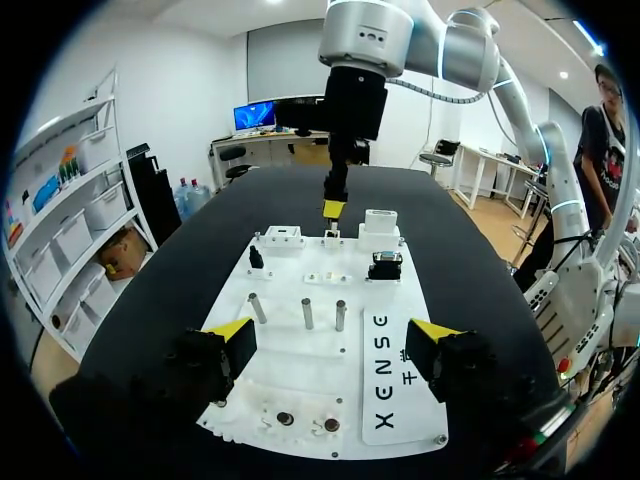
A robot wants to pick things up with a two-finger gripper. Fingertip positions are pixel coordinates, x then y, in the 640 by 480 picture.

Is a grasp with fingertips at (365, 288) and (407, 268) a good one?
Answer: Yes

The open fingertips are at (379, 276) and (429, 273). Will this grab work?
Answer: No

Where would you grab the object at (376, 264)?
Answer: [[355, 275], [410, 274]]

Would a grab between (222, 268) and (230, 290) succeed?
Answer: No

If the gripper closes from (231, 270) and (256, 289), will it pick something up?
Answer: No

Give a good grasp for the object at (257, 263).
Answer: [[245, 267], [270, 265]]

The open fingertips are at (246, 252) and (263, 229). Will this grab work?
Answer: No

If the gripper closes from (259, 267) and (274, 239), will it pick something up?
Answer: No

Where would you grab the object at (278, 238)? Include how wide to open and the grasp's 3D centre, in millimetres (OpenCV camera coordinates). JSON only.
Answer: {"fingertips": [[257, 241], [312, 240]], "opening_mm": 88, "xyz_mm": [-71, -6, 326]}

